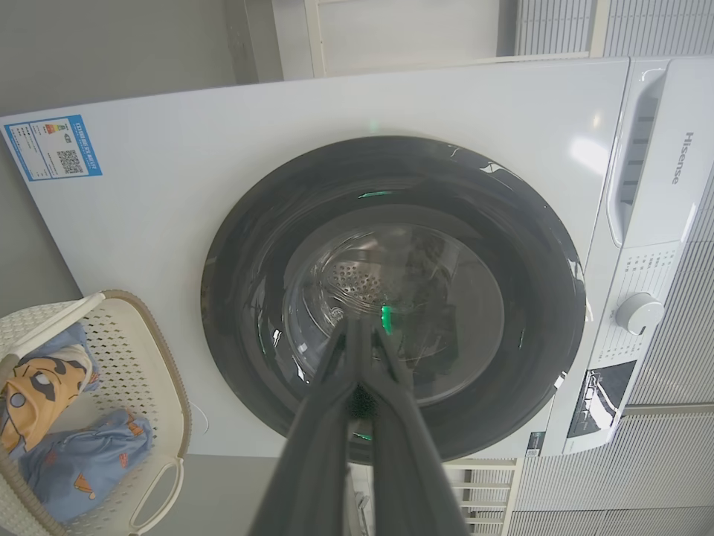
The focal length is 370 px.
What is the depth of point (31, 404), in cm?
35.6
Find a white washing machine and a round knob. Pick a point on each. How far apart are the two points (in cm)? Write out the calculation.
White washing machine: at (460, 202), depth: about 39.8 cm
Round knob: at (641, 310), depth: about 46.2 cm
Gap across the image: about 27.8 cm
Depth gap = 46.2 - 39.8 = 6.4 cm
Total distance = sqrt(gap across the image^2 + depth gap^2) = sqrt(27.8^2 + 6.4^2) = 28.5 cm
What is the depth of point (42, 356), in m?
0.40
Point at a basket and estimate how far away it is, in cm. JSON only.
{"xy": [129, 388], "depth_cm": 54.5}
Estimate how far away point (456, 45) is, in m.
1.19
